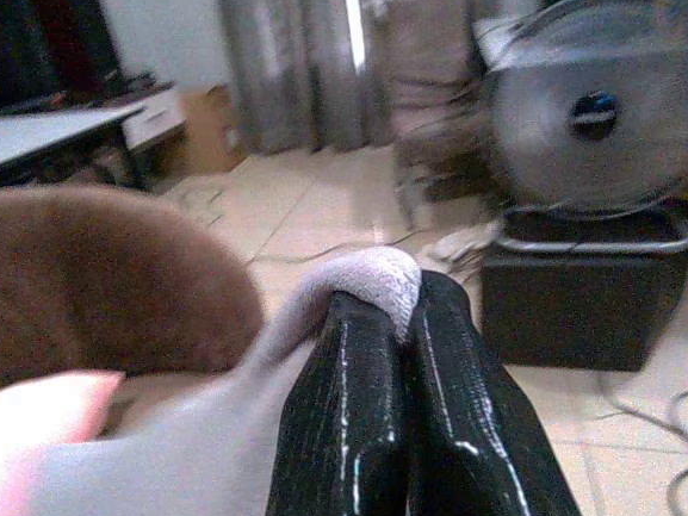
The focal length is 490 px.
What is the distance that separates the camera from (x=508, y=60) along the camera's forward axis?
102.2 centimetres

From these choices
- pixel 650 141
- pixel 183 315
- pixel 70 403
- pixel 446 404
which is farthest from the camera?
pixel 650 141

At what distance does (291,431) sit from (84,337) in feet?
2.815

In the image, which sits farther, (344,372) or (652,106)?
(652,106)

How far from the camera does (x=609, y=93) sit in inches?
36.54

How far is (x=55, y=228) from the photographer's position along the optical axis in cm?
79.1

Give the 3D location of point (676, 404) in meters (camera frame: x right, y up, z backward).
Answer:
(0.708, -0.312, -1.028)

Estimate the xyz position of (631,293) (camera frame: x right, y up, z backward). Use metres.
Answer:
(0.599, -0.075, -1.005)

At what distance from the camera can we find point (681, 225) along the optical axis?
1026 mm

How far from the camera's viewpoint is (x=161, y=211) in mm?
814

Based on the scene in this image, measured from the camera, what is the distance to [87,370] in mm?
817

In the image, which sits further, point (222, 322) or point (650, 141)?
point (650, 141)

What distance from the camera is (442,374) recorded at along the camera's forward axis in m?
0.065

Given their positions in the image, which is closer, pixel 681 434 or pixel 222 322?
pixel 222 322

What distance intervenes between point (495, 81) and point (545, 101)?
0.119 metres

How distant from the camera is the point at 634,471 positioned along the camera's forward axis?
92.5cm

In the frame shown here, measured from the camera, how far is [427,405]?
0.063m

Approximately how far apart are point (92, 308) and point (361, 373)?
84.1cm

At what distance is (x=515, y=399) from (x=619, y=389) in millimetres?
1212

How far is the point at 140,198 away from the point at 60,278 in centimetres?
17.9

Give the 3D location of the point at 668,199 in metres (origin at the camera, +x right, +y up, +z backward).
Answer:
(0.768, 0.138, -1.137)

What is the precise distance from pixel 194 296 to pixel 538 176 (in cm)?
74.8

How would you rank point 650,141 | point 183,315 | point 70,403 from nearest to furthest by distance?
point 70,403 < point 183,315 < point 650,141
